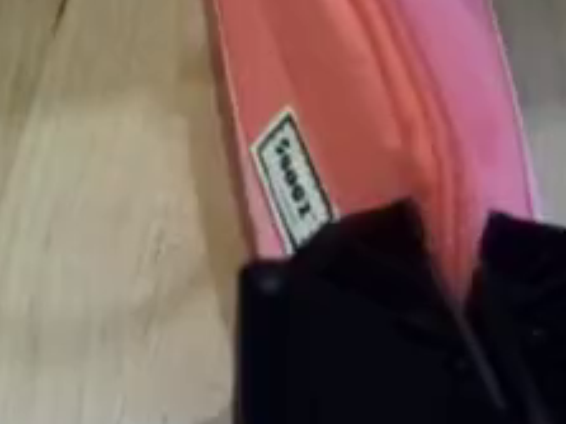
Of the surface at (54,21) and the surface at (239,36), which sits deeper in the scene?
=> surface at (54,21)
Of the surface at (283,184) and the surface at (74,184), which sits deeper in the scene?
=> surface at (74,184)
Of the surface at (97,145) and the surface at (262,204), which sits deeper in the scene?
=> surface at (97,145)
